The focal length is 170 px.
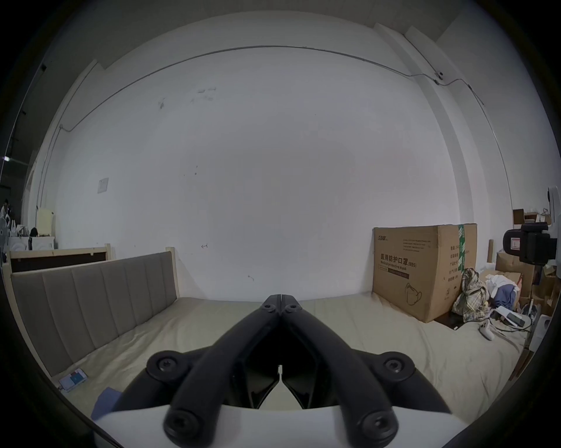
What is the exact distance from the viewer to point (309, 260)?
111.7 centimetres

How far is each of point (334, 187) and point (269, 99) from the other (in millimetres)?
949

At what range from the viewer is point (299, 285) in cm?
110.6

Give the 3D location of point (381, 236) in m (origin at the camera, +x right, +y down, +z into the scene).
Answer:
(0.721, 0.086, 1.048)

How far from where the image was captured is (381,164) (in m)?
1.16

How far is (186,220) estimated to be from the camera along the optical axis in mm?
1101

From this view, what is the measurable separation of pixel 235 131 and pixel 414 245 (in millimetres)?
1438

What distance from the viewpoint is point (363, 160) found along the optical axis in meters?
1.16

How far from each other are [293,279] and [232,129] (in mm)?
1232

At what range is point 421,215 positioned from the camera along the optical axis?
1160mm

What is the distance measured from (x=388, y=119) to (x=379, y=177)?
70.1cm

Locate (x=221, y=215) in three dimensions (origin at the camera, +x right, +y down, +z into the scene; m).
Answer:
(-0.412, -0.063, 1.112)

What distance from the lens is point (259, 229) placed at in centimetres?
111.6

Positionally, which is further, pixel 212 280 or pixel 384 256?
pixel 212 280

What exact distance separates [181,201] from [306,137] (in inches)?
42.44

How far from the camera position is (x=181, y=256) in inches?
42.79

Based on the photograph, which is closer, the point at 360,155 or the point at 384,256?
the point at 384,256

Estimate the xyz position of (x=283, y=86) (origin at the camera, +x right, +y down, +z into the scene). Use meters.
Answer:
(0.025, -1.268, 1.172)

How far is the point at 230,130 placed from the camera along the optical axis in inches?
44.87

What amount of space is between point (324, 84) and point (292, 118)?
596 mm
